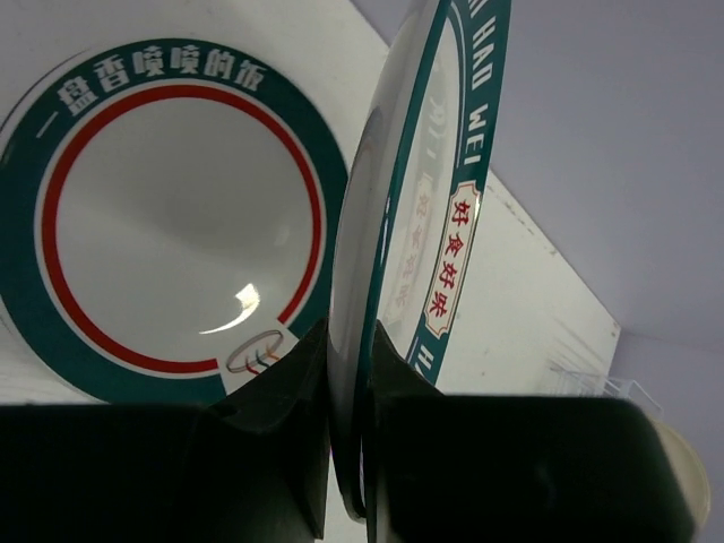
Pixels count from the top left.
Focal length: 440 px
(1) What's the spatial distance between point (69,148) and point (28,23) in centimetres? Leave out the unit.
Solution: 5.5
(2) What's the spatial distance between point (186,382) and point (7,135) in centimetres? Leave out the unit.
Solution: 14.8
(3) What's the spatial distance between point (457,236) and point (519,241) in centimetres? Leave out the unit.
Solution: 33.8
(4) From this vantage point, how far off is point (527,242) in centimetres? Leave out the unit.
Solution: 56.4
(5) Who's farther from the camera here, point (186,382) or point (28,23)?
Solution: point (186,382)
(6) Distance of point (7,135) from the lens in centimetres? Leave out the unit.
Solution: 18.8
